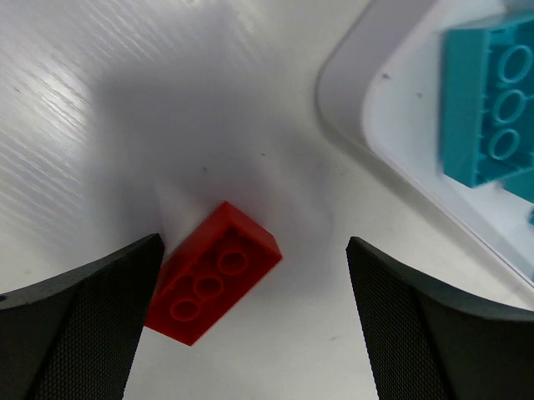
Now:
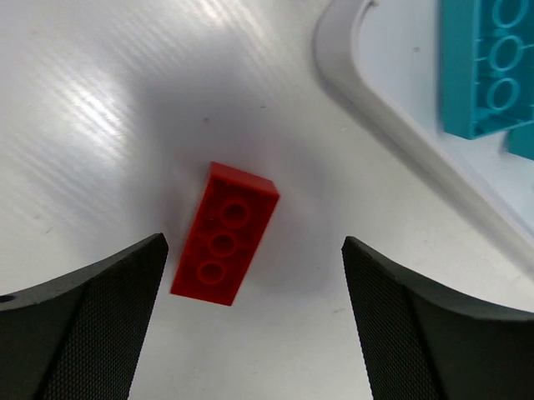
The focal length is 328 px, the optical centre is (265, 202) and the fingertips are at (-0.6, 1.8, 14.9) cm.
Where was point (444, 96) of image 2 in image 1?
[446, 141]
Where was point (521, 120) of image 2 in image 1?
[520, 167]
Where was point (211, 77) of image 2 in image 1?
[209, 129]
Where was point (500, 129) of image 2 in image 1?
[500, 177]
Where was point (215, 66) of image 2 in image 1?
[214, 119]
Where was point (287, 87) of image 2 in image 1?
[288, 136]
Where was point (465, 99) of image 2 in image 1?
[467, 146]
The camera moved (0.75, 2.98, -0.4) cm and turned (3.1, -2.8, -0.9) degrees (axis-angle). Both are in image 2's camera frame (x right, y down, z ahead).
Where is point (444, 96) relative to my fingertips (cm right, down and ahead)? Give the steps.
Match in image 1: (446, 141)
Lens distortion: small
Without the rotation = (446, 141) rotated by (-3.1, 2.8, 0.9) degrees = (467, 161)
Parallax in y = 161 - 96 = 65 px
Pixels from centre = 161 - 202 = -41 px
Depth = (focal length * move down - pixels from centre * move ahead) / parallax = (328 * 2.98 - (-41) * (-0.4)) / 65 = (977.44 - 16.4) / 65 = 961.04 / 65 = 14.8 cm
Right of the camera ~ 8.2 cm
Down from the camera ~ -4.9 cm
Offset = (right, down, depth) - fingertips = (8.2, -4.9, 14.8) - (-0.6, 1.8, 14.9) = (8.8, -6.7, -0.1) cm
Between the fingers? no
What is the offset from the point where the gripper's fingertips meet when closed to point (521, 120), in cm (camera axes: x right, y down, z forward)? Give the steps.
Match in image 1: (520, 167)
Lens distortion: small
Without the rotation = (520, 167) rotated by (-3.1, 2.8, 0.9) degrees = (546, 188)
Parallax in y = 188 - 120 = 68 px
Pixels from centre = 188 - 202 = -14 px
Depth = (focal length * move down - pixels from centre * move ahead) / parallax = (328 * 2.98 - (-14) * (-0.4)) / 68 = (977.44 - 5.6) / 68 = 971.84 / 68 = 14.3 cm
Right of the camera = (x - centre x) * depth / focal length = (521 - 265) * 14.3 / 328 = 11.2 cm
Down from the camera = (y - centre y) * depth / focal length = (120 - 202) * 14.3 / 328 = -3.6 cm
Offset = (right, down, depth) - fingertips = (11.2, -3.6, 14.3) - (-0.6, 1.8, 14.9) = (11.8, -5.4, -0.6) cm
Between the fingers? no
